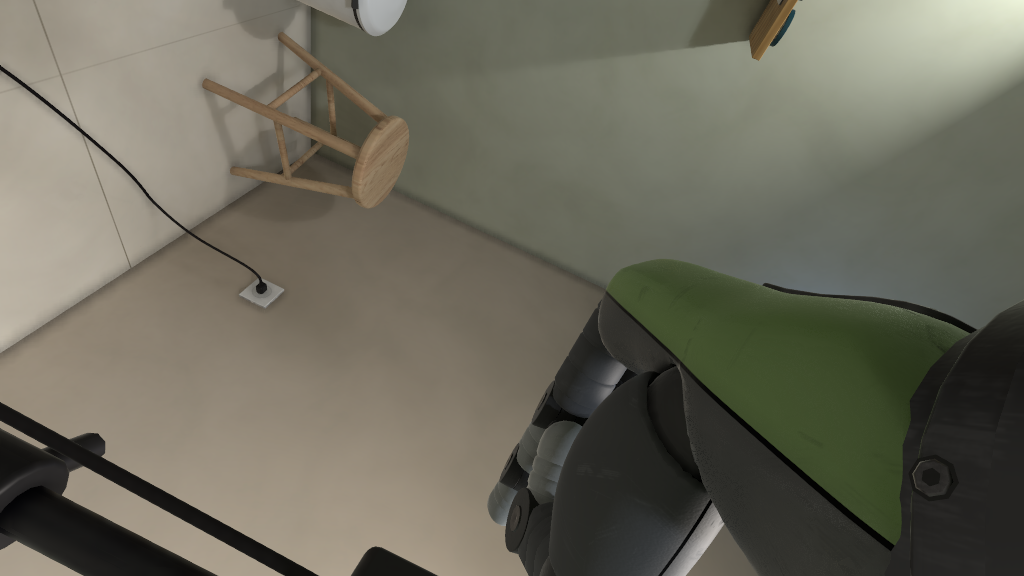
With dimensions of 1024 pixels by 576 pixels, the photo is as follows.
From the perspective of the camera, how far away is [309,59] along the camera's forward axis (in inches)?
57.16

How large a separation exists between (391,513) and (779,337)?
1.181 metres

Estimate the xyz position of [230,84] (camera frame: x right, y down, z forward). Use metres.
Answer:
(-0.792, -0.572, 1.366)

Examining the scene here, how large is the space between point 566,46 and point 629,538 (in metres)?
1.473

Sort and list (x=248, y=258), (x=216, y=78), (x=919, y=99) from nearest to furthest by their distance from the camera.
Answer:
(x=919, y=99) → (x=216, y=78) → (x=248, y=258)

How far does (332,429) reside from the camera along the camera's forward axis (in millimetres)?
1183

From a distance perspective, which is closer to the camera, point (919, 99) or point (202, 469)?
point (202, 469)

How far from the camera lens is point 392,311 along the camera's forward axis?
58.26 inches

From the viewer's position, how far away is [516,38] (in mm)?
1392

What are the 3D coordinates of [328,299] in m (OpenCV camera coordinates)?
(-0.545, 0.034, 1.441)

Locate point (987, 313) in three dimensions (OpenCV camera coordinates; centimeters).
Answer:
(140.9, 7.6, 143.9)

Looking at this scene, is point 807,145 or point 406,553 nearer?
point 406,553

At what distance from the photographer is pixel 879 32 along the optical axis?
112.5 cm

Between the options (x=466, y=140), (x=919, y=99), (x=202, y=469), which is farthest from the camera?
(x=466, y=140)

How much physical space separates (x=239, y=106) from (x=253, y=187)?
1.014 feet

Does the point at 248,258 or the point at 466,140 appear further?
the point at 466,140

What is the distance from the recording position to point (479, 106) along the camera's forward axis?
155.5cm

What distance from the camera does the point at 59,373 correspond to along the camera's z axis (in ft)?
3.581

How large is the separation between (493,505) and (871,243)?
1658mm

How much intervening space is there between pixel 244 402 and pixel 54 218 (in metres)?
0.569

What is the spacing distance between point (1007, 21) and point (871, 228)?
535 millimetres

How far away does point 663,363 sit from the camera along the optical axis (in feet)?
0.308

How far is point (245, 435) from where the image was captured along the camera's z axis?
43.93 inches
